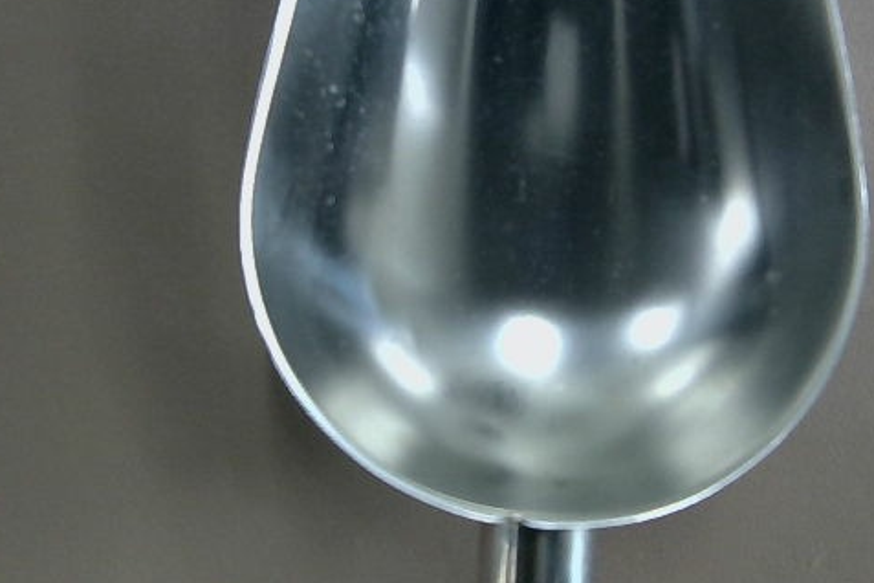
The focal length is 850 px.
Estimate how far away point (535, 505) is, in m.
0.138
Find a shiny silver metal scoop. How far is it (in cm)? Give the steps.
Position in the image: (554, 195)
Edges: (242, 250), (863, 250)
Size in the image = 863 - 242 = 621 px
Actual size ≈ 11.4 cm
Distance from the camera = focal length × actual size / size in the image = 850 × 11.4 / 621 = 15.6 cm
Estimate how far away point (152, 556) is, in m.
0.179
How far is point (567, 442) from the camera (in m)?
0.149
